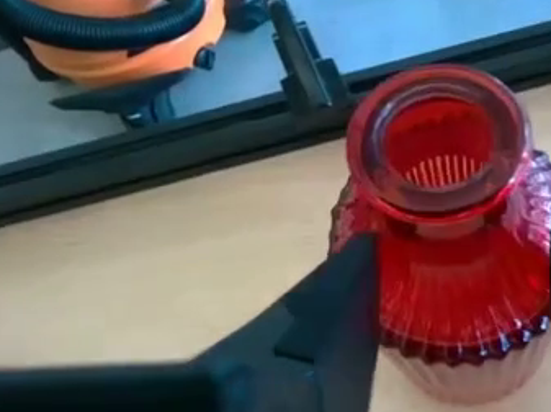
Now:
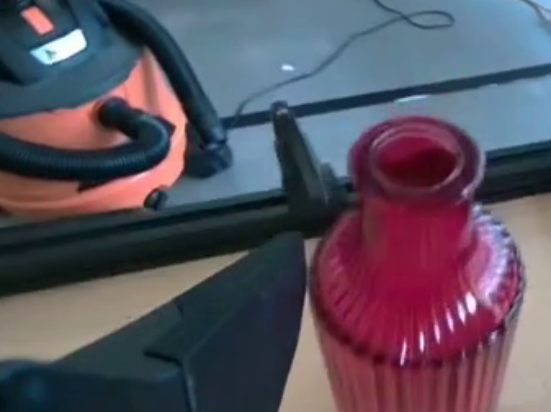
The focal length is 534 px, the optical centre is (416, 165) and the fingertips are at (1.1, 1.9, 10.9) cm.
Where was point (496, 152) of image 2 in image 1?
[530, 30]
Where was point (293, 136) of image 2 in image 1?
[288, 31]
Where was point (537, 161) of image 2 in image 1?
out of view
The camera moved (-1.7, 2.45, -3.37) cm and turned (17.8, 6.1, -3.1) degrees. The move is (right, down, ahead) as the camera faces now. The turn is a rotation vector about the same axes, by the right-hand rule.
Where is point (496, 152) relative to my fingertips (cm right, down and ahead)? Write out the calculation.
Match in image 1: (530, 30)
Lens distortion: small
Without the rotation = (530, 30) rotated by (-17.8, -6.1, 3.1) degrees = (471, 204)
Shift in y = 204 - 152 = 52 px
Pixels from centre = 204 - 165 = 39 px
Depth = (focal length × move down - pixels from centre × move ahead) / shift = (534 × 2.45 - 39 × (-3.37)) / 52 = (1308.3 - (-131.43)) / 52 = 1439.73 / 52 = 27.7 cm
Right of the camera = (x - centre x) × depth / focal length = (496 - 416) × 27.7 / 534 = 4.1 cm
Down from the camera = (y - centre y) × depth / focal length = (152 - 165) × 27.7 / 534 = -0.7 cm
Offset = (right, down, depth) - fingertips = (4.1, -0.7, 27.7) - (1.1, 1.9, 10.9) = (3.0, -2.6, 16.8) cm
Between the fingers? no
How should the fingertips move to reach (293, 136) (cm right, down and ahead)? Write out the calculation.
Match in image 1: (288, 31)
Lens distortion: small
Without the rotation = (288, 31) rotated by (-17.8, -6.1, 3.1) degrees = (234, 190)
Shift in x = 234 - 293 = -59 px
Pixels from centre = 234 - 416 = -182 px
Depth = (focal length × move right - pixels from centre × move ahead) / shift = (534 × (-1.7) - (-182) × (-3.37)) / (-59) = (-907.8 - 613.34) / (-59) = -1521.14 / (-59) = 25.8 cm
Right of the camera = (x - centre x) × depth / focal length = (293 - 416) × 25.8 / 534 = -5.9 cm
Down from the camera = (y - centre y) × depth / focal length = (136 - 165) × 25.8 / 534 = -1.4 cm
Offset = (right, down, depth) - fingertips = (-5.9, -1.4, 25.8) - (1.1, 1.9, 10.9) = (-7.0, -3.3, 14.9) cm
Between the fingers? no
